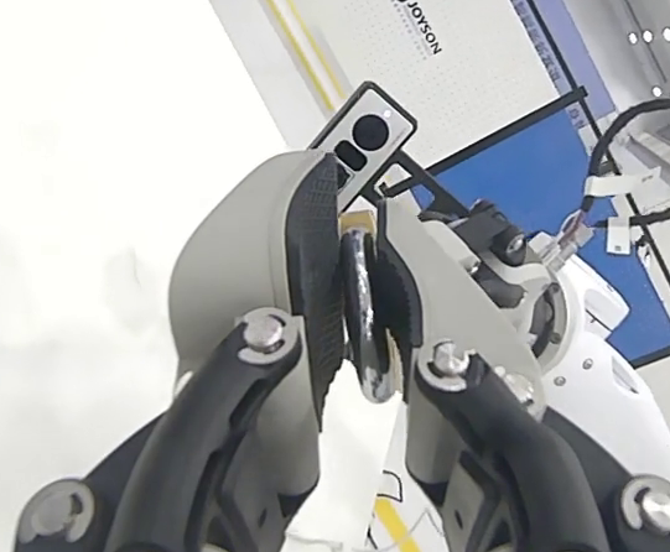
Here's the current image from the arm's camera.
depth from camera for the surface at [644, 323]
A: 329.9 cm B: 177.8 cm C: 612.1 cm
A: 329.9 cm

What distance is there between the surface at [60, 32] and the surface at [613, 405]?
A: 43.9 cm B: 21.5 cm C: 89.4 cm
A: 43.9 cm

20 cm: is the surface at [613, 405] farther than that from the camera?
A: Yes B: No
A: Yes

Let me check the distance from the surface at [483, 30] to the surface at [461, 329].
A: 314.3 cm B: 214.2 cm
A: 314.3 cm

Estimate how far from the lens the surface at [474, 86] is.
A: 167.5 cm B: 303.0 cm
B: 303.0 cm

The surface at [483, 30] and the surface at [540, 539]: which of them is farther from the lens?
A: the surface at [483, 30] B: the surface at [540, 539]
A: the surface at [483, 30]

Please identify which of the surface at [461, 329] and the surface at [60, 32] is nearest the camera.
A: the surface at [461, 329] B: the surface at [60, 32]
A: the surface at [461, 329]

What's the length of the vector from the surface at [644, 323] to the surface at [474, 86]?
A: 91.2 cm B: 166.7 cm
B: 166.7 cm

